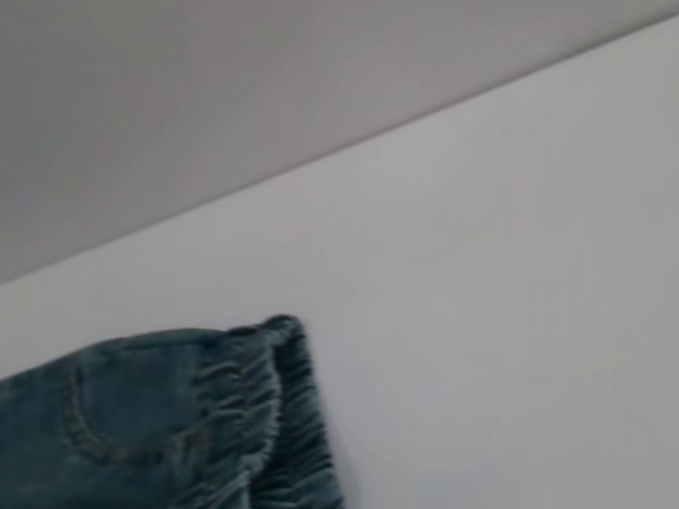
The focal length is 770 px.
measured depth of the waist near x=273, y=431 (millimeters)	329
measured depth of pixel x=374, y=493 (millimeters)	320
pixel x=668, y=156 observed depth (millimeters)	369
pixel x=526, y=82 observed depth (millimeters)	438
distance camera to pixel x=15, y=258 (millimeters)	492
